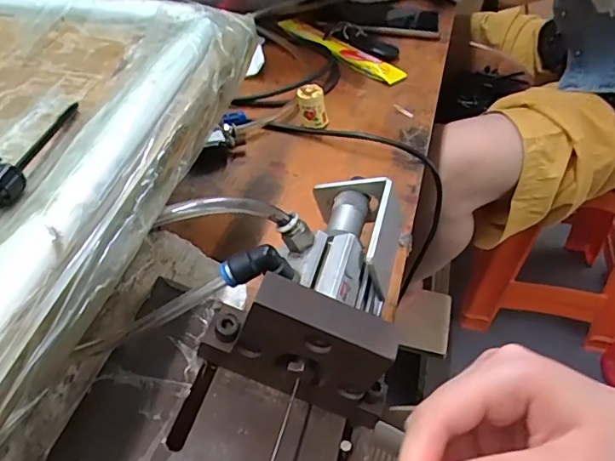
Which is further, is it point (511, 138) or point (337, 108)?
point (511, 138)

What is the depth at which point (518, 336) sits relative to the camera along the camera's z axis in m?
1.225

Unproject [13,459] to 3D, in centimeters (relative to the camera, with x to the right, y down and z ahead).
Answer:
(-13.7, 10.7, 24.3)

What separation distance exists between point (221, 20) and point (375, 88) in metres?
0.268

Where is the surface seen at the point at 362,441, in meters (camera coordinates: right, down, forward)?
(0.030, 0.115, 0.283)

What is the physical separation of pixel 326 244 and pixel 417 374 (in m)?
0.814

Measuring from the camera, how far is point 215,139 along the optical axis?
0.479m

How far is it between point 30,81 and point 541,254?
1355 millimetres

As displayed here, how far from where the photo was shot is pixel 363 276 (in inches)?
11.52

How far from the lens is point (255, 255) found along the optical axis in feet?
0.831

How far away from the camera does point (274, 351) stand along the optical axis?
26.0cm

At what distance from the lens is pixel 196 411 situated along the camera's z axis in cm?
26.7

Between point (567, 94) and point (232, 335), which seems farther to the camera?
point (567, 94)

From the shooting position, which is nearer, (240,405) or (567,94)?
(240,405)

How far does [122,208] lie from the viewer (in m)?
0.236

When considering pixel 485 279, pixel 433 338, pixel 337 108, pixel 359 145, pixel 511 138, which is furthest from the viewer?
pixel 485 279

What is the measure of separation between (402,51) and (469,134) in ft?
0.459

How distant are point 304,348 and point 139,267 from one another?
132 millimetres

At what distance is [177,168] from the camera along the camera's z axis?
0.276 m

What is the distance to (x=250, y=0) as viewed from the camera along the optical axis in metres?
0.694

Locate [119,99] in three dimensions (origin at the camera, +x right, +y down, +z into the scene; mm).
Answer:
(-100, -70, 278)

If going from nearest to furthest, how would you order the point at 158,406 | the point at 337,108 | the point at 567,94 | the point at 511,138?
1. the point at 158,406
2. the point at 337,108
3. the point at 511,138
4. the point at 567,94

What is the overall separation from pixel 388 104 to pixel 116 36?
0.307m
